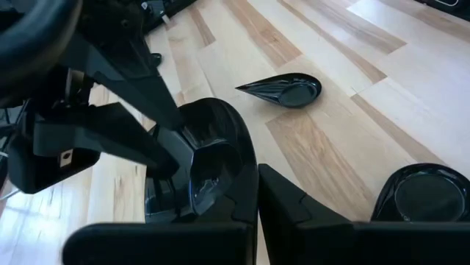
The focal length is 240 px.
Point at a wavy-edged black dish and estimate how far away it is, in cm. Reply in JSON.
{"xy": [291, 90], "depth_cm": 27.8}
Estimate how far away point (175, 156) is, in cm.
14.9
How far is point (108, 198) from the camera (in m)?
0.322
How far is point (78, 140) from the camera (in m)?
0.167
